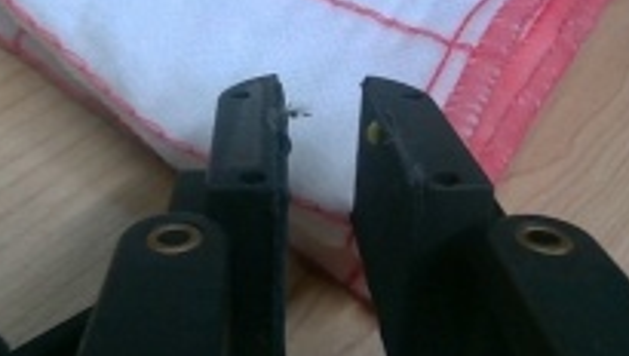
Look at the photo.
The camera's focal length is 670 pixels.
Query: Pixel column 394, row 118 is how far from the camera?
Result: approx. 89 mm
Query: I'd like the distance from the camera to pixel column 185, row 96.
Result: approx. 118 mm
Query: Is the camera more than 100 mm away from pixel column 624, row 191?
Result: yep
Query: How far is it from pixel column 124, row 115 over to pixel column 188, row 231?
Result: approx. 60 mm
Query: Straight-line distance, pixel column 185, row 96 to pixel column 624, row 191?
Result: approx. 106 mm
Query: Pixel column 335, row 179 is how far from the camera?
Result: approx. 107 mm
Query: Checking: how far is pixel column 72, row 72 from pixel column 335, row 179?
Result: approx. 56 mm
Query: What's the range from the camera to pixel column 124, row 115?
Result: approx. 122 mm
